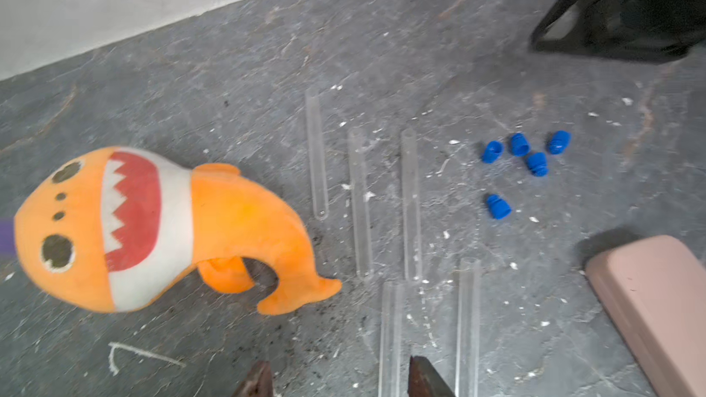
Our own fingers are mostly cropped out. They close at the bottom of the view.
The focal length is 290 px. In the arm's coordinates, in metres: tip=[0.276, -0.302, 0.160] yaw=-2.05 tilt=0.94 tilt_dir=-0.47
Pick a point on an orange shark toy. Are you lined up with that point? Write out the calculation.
Orange shark toy: pixel (127, 219)
Spot straight below the gripper: (342, 375)
Gap right in the image ≈ -0.143 m
Gap up in the image ≈ 0.088 m
Image right, in the arm's axes = (cos(yaw), sin(yaw)) = (cos(-2.05), sin(-2.05)) = (-0.461, -0.887)
Image up, in the arm's axes = (-sin(yaw), cos(yaw)) = (0.887, -0.461)
Move = gap right * image right + gap up * image up = -0.143 * (-0.461, -0.887) + 0.088 * (0.887, -0.461) = (0.144, 0.086) m
Goal = tip + move = (0.276, -0.302) + (0.144, 0.086) = (0.420, -0.216) m
Distance to move = sqrt(0.144^2 + 0.086^2) = 0.168 m
Lined up (within 0.02 m)? 0.168 >= 0.02, so no
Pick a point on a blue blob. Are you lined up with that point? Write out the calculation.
Blue blob: pixel (520, 148)
Spot straight below the gripper: (342, 375)
Gap right in the image ≈ 0.185 m
Gap up in the image ≈ 0.191 m
Image right, in the arm's axes = (cos(yaw), sin(yaw)) = (cos(-2.05), sin(-2.05)) = (-0.461, -0.887)
Image up, in the arm's axes = (-sin(yaw), cos(yaw)) = (0.887, -0.461)
Move = gap right * image right + gap up * image up = 0.185 * (-0.461, -0.887) + 0.191 * (0.887, -0.461) = (0.084, -0.252) m
Goal = tip + move = (0.276, -0.302) + (0.084, -0.252) = (0.360, -0.554) m
Distance to move = sqrt(0.084^2 + (-0.252)^2) = 0.266 m
Lined up (within 0.02 m)? 0.266 >= 0.02, so no
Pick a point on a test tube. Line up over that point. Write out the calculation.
Test tube: pixel (312, 94)
Spot straight below the gripper: (342, 375)
Gap right in the image ≈ -0.032 m
Gap up in the image ≈ 0.277 m
Image right, in the arm's axes = (cos(yaw), sin(yaw)) = (cos(-2.05), sin(-2.05)) = (-0.461, -0.887)
Image up, in the arm's axes = (-sin(yaw), cos(yaw)) = (0.887, -0.461)
Move = gap right * image right + gap up * image up = -0.032 * (-0.461, -0.887) + 0.277 * (0.887, -0.461) = (0.260, -0.099) m
Goal = tip + move = (0.276, -0.302) + (0.260, -0.099) = (0.536, -0.401) m
Distance to move = sqrt(0.260^2 + (-0.099)^2) = 0.278 m
Already lined up (within 0.02 m)? 0.278 >= 0.02, so no
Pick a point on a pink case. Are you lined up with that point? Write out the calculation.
Pink case: pixel (679, 322)
Spot straight below the gripper: (342, 375)
Gap right in the image ≈ 0.245 m
Gap up in the image ≈ 0.029 m
Image right, in the arm's axes = (cos(yaw), sin(yaw)) = (cos(-2.05), sin(-2.05)) = (-0.461, -0.887)
Image up, in the arm's axes = (-sin(yaw), cos(yaw)) = (0.887, -0.461)
Move = gap right * image right + gap up * image up = 0.245 * (-0.461, -0.887) + 0.029 * (0.887, -0.461) = (-0.087, -0.231) m
Goal = tip + move = (0.276, -0.302) + (-0.087, -0.231) = (0.189, -0.533) m
Distance to move = sqrt((-0.087)^2 + (-0.231)^2) = 0.247 m
Lined up (within 0.02 m)? 0.247 >= 0.02, so no
